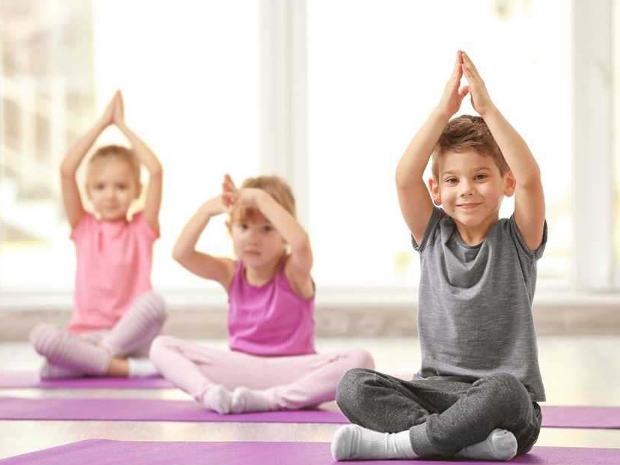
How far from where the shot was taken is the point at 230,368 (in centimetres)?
490

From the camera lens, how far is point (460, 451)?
355 centimetres

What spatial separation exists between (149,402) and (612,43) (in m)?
3.67

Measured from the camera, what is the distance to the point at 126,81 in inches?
344

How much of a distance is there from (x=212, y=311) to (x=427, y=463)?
4.50 m

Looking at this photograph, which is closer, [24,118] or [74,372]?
[74,372]

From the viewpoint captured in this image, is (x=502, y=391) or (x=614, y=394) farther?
(x=614, y=394)

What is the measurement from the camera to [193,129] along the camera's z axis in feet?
28.6

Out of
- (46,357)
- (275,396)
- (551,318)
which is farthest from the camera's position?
(551,318)

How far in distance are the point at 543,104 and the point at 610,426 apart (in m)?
4.42

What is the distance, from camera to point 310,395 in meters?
4.71

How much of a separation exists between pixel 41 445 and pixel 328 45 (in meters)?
4.79

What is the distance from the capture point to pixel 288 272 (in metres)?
4.98

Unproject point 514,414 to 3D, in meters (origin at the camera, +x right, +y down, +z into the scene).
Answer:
(0.32, 0.29, 3.44)

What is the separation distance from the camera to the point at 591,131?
8198mm

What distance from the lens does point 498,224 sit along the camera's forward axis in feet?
12.4

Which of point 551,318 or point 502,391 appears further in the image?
point 551,318

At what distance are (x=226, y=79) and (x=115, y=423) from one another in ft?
14.2

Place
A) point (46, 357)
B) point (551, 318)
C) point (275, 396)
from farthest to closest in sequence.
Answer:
point (551, 318), point (46, 357), point (275, 396)

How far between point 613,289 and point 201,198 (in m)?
1.72

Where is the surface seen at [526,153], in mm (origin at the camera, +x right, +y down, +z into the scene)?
(355, -129, 3595)

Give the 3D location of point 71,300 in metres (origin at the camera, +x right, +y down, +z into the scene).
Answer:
(-0.89, 0.25, 8.24)

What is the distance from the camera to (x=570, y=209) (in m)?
8.43
